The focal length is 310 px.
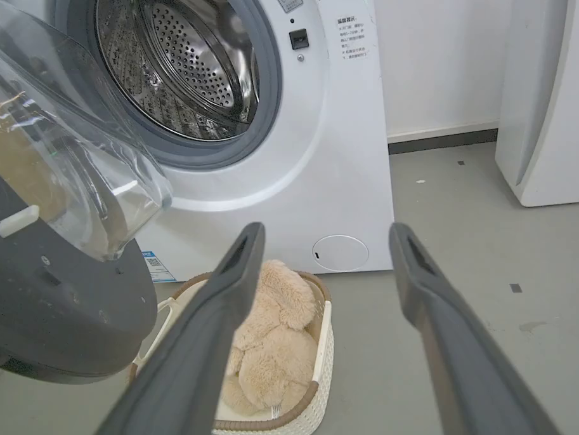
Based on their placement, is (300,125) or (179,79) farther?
(179,79)

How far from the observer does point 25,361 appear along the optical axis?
206 millimetres

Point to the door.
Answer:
(11, 293)

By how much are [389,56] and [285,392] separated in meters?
0.829

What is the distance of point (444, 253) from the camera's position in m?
0.664

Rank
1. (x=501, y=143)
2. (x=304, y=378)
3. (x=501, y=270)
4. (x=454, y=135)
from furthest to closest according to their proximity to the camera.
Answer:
(x=454, y=135) → (x=501, y=143) → (x=501, y=270) → (x=304, y=378)

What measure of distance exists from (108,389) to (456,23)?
3.795 feet

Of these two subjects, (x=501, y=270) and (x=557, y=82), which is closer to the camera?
(x=557, y=82)

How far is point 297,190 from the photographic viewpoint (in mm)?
539

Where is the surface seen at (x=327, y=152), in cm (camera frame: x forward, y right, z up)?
(47.9, 5.9, 10.0)

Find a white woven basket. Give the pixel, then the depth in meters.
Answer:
(297, 427), 0.408 meters

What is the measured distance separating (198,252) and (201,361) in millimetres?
661

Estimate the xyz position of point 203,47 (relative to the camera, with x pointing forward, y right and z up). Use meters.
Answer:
(0.779, -0.210, 0.415)

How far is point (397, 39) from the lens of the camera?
0.797 m

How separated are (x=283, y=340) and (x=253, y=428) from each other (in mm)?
131

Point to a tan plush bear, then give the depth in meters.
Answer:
(271, 345), 0.487 meters

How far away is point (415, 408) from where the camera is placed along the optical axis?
18.27 inches

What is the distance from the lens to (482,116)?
2.870 ft

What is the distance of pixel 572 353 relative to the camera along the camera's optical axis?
443 millimetres

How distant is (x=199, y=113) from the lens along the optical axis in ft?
2.752
